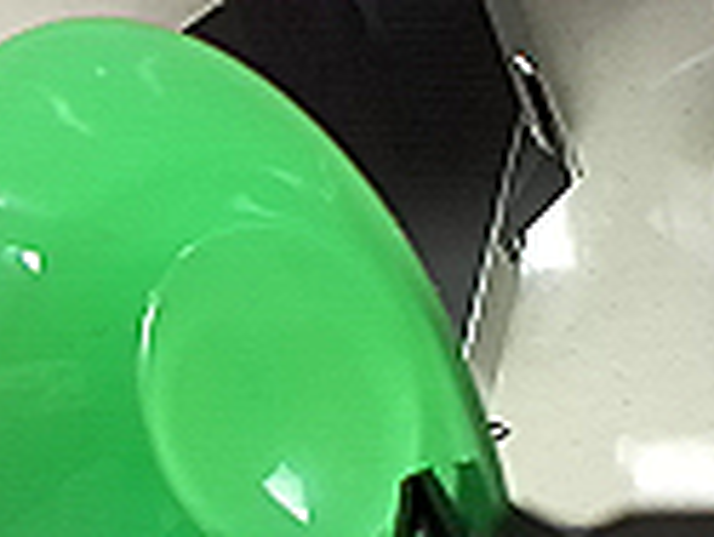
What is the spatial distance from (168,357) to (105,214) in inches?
2.10

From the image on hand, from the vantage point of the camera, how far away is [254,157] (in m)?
0.151

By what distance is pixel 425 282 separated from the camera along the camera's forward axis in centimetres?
11.7

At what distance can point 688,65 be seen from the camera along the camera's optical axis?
62.3 cm

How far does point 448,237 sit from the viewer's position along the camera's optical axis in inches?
17.46

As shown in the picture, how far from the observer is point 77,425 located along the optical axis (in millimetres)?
183

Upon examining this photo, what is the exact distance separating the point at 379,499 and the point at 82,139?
14.8cm

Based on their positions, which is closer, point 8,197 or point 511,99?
point 8,197

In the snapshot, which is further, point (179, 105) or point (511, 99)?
point (511, 99)

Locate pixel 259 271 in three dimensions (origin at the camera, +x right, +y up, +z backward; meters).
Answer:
(-0.032, -0.001, -0.170)

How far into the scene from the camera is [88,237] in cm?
17.7

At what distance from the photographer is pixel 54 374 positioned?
18.1cm

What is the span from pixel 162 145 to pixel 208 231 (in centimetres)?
3.1

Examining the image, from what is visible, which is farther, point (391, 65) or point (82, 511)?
point (391, 65)

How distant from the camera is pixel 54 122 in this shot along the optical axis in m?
0.163

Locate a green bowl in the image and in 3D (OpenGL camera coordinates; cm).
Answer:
(151, 317), at (-7.3, -1.7, -18.5)

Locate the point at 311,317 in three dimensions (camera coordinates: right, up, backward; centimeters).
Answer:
(-1.5, -1.6, -16.7)

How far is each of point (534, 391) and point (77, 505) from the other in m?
0.726
